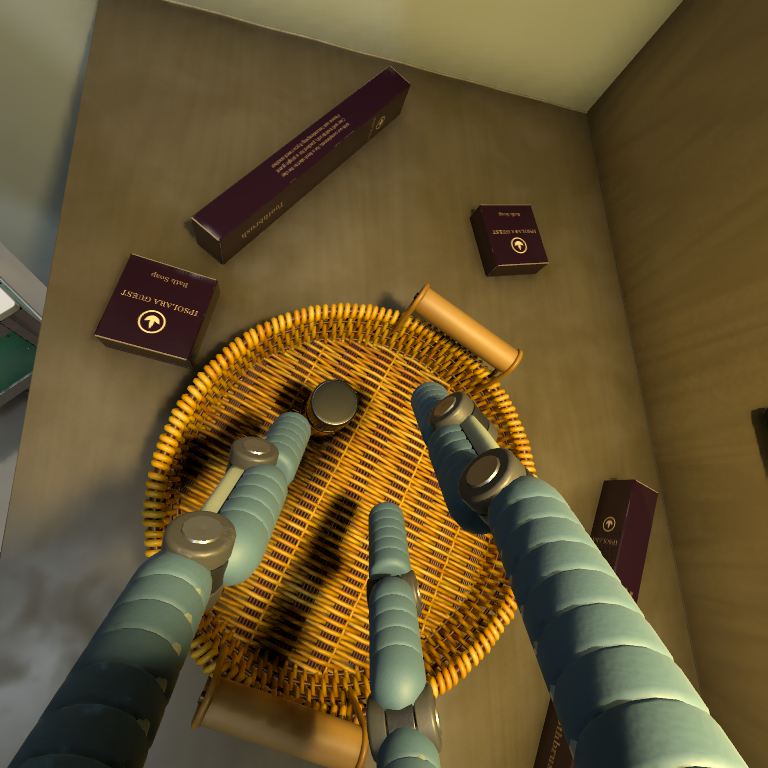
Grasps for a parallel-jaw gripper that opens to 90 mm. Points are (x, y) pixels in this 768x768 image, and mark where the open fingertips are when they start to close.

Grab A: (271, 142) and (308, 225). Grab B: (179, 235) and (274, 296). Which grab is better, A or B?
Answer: A

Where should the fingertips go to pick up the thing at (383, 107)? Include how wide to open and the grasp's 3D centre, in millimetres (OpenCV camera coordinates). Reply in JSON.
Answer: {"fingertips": [[270, 137], [351, 193]], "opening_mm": 66, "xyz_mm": [-50, -152, 287]}

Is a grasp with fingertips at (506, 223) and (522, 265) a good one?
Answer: No

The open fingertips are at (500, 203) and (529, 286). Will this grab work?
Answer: Yes

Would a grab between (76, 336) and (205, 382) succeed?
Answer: No

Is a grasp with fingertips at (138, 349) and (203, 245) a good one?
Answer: No

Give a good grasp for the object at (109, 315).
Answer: [[129, 376], [190, 260]]

